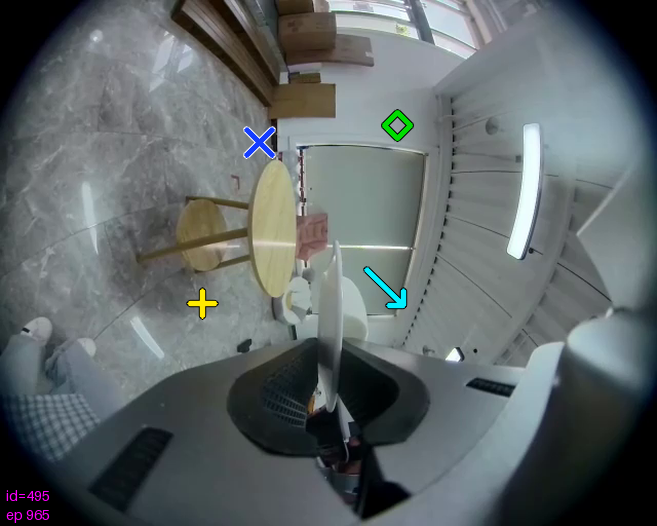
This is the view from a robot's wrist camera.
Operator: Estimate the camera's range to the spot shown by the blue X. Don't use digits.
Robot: Five feet.
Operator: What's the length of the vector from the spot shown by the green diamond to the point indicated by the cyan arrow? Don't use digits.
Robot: Eleven feet.
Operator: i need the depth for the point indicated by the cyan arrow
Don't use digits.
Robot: Ten feet.
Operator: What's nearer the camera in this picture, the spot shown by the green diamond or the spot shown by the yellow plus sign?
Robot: The spot shown by the yellow plus sign.
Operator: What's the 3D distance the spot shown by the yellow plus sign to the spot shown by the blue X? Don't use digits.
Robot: Six feet.
